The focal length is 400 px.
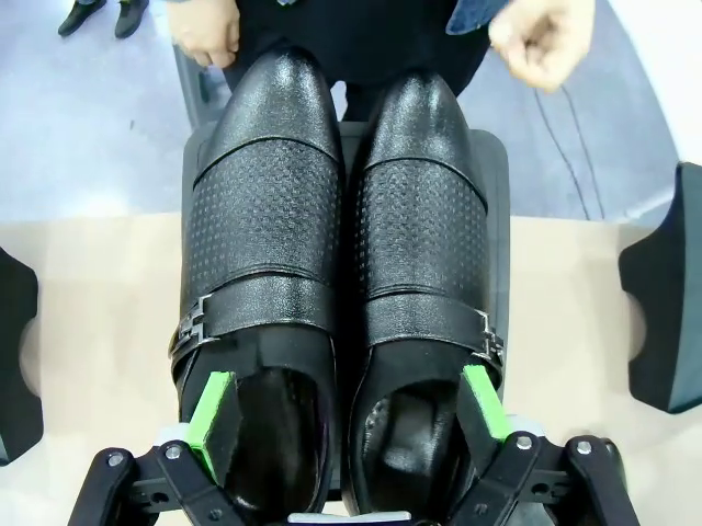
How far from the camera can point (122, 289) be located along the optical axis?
12.68 inches

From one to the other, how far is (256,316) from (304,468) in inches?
2.45

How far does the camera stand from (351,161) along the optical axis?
0.24 m

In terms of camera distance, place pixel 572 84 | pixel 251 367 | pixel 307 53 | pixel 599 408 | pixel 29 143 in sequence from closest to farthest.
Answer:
pixel 251 367, pixel 307 53, pixel 599 408, pixel 29 143, pixel 572 84

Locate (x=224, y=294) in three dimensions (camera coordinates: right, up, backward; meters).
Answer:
(-0.051, -0.010, -0.154)

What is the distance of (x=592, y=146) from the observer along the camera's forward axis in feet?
4.89

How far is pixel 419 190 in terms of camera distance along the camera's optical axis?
180 mm

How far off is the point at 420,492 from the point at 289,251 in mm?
114

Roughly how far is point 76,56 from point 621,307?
6.995ft

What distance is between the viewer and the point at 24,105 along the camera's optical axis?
1.26 m

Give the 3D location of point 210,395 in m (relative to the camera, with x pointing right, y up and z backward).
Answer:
(-0.044, -0.039, -0.114)

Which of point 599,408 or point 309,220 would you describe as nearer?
point 309,220

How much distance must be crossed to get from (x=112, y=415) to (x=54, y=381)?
0.242ft

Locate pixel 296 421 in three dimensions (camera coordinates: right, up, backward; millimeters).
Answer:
(-20, -57, -140)

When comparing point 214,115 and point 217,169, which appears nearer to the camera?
point 217,169

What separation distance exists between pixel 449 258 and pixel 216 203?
0.366ft

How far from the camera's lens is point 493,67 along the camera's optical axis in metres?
1.52

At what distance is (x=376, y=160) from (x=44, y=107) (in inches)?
73.33

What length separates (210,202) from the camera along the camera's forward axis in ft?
0.61

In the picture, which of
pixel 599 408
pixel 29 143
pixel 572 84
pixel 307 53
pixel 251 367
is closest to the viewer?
pixel 251 367

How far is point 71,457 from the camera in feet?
0.93

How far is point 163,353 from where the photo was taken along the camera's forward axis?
1.031 ft

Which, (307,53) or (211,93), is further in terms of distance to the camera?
(211,93)
